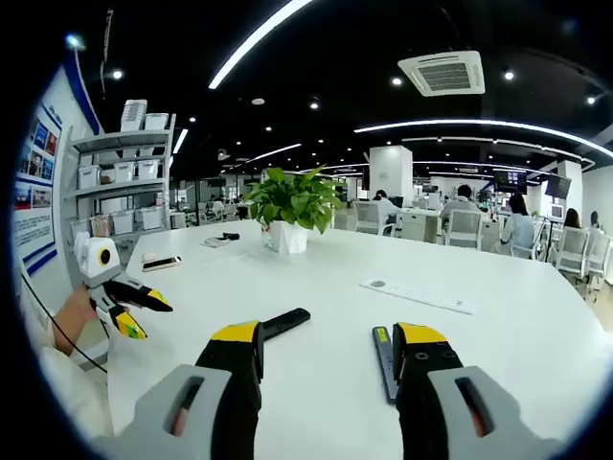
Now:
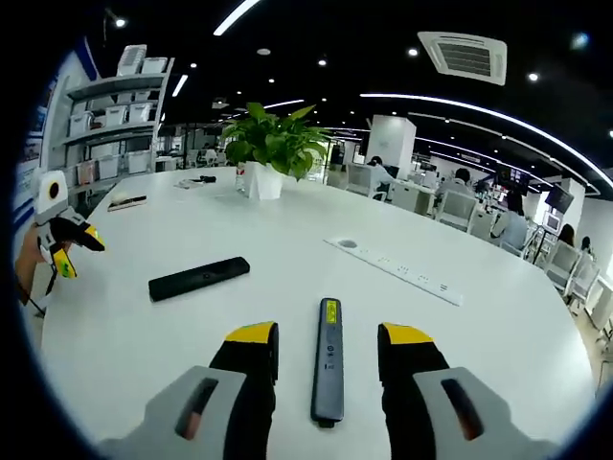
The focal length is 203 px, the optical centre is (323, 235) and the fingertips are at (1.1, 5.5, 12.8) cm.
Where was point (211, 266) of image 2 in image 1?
[279, 318]
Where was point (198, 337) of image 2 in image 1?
[289, 378]
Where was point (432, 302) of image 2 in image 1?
[452, 316]
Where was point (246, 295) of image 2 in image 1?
[315, 336]
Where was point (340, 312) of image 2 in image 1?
[388, 334]
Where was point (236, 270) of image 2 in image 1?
[300, 319]
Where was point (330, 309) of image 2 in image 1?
[381, 333]
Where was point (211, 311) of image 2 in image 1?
[291, 355]
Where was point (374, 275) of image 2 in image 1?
[405, 305]
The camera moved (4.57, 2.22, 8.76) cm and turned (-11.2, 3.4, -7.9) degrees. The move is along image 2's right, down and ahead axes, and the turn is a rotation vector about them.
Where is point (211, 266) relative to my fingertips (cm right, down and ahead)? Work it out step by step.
In image 1: (279, 318)
Lens distortion: too large to triangulate
Estimated depth: about 24.6 cm
Right of the camera: about -15.5 cm
Down from the camera: about 4.3 cm
From the fingertips = (right, down, depth) - fingertips = (-15.5, 4.3, 24.6) - (1.1, 5.5, 12.8) = (-16.6, -1.2, 11.8) cm
Between the fingers? no
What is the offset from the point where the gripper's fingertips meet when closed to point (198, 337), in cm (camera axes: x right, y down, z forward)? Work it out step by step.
In image 1: (289, 378)
Lens distortion: too large to triangulate
Estimated depth: about 15.3 cm
Right of the camera: about -12.4 cm
Down from the camera: about 10.1 cm
From the fingertips = (right, down, depth) - fingertips = (-12.4, 10.1, 15.3) - (1.1, 5.5, 12.8) = (-13.5, 4.6, 2.5) cm
Between the fingers? no
